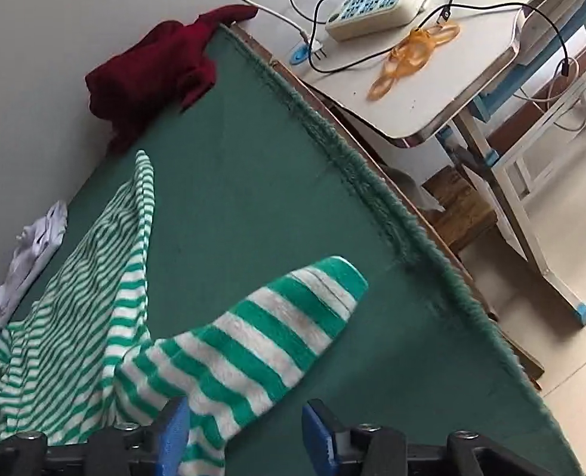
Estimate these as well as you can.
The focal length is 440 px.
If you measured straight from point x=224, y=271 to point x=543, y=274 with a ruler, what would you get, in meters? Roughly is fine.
0.78 meters
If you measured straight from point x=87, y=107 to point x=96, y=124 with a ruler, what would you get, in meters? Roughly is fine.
0.04 meters
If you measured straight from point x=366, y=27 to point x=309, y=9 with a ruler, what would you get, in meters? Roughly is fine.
0.24 meters
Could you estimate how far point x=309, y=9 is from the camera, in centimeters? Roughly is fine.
78 centimeters
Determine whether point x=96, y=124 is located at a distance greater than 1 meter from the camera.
no
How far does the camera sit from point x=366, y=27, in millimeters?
599 millimeters
